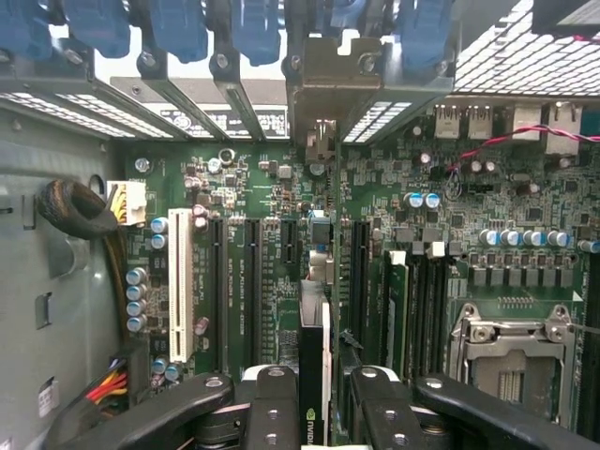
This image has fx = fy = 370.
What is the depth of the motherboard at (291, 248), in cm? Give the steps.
Actual span ≈ 27.3 cm
Edge pixels: (128, 234), (588, 275)
Span in pixels = sqrt((588 - 128)^2 + (275 - 234)^2) = 462 px
Depth = focal length * actual span / span in pixels = 370 * 27.3 / 462 = 21.9 cm
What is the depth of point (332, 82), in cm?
10.3
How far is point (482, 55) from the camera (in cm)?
13.0
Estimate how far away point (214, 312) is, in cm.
21.6
